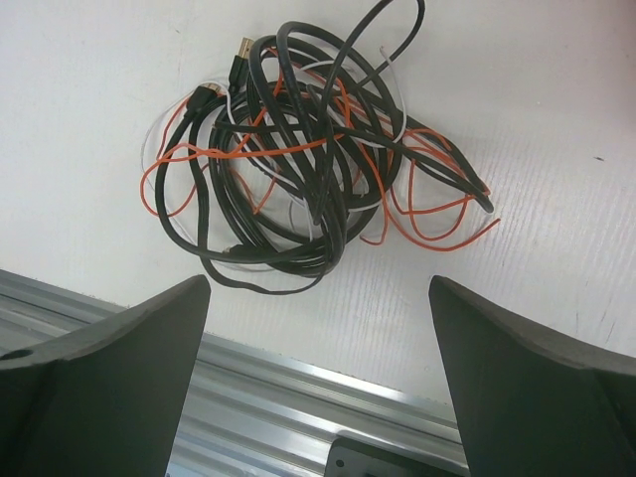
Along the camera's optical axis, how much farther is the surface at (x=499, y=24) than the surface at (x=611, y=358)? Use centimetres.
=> 15.7 cm
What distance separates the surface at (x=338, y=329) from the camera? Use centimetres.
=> 28.5 cm
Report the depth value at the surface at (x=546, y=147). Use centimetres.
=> 23.4 cm
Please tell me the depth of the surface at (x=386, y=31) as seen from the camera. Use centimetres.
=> 24.8 cm
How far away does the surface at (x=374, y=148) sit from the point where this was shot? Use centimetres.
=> 25.2 cm
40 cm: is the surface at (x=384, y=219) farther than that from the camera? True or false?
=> false
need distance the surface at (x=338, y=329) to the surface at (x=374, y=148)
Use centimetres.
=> 13.1 cm
